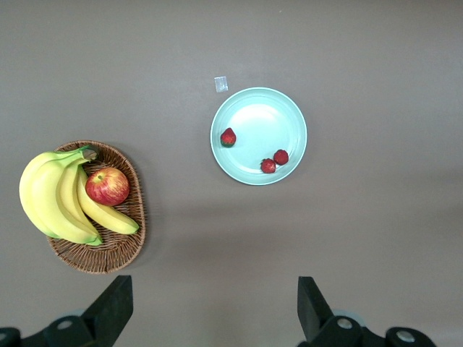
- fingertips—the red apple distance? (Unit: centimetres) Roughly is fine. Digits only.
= 43
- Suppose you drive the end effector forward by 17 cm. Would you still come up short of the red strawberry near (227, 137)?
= yes
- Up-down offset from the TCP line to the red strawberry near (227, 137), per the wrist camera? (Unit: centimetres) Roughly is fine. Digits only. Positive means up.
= 10
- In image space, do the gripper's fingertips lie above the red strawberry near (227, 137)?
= no
